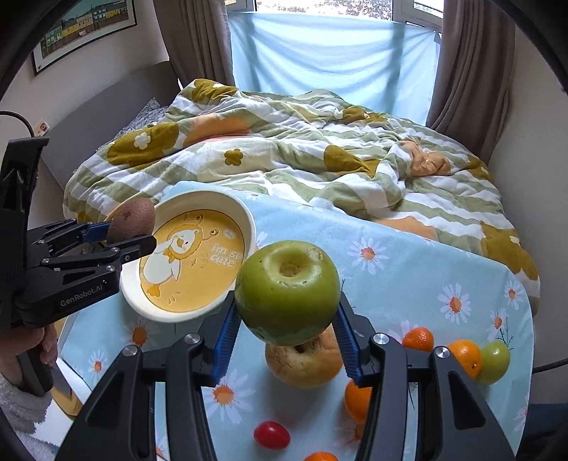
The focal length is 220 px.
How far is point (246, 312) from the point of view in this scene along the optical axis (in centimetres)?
9.6

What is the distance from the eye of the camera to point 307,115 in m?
0.832

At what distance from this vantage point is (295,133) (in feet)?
2.445

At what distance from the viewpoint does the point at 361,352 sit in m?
0.069

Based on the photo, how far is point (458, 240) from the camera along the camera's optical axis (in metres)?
0.423

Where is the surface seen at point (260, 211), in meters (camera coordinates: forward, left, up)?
(0.321, 0.036, 0.045)

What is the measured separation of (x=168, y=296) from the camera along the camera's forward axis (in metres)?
0.240

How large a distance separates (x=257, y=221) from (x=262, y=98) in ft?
3.242

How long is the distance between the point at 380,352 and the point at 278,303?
0.152 ft

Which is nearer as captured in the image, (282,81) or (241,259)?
(241,259)

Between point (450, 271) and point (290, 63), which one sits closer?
point (450, 271)

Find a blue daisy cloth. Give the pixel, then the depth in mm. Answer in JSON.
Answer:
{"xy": [408, 277], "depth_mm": 246}

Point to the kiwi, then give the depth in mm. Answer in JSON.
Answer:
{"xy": [131, 221], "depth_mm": 156}

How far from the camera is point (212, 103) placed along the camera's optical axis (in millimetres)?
796

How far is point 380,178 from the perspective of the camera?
1.693 ft

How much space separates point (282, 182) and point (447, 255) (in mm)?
461

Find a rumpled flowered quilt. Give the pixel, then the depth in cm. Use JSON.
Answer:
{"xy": [284, 152], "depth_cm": 66.5}

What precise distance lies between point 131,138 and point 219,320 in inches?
37.28

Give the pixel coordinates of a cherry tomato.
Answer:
[271, 435]

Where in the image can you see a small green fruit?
(495, 361)

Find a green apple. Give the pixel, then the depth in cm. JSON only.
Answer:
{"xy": [287, 290], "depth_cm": 9.0}

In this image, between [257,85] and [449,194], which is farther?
[257,85]

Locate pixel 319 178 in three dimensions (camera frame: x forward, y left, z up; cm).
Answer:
(63.5, -10.5, 19.3)
